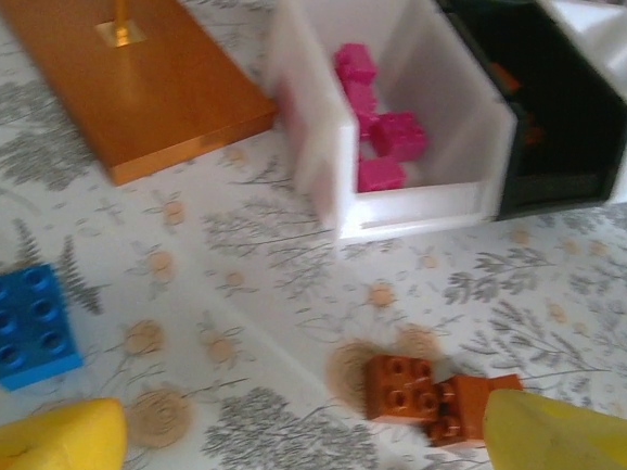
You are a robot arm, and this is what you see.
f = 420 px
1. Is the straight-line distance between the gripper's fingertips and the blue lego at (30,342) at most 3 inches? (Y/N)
N
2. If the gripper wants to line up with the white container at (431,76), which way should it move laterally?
right
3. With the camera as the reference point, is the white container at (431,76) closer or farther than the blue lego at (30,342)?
farther
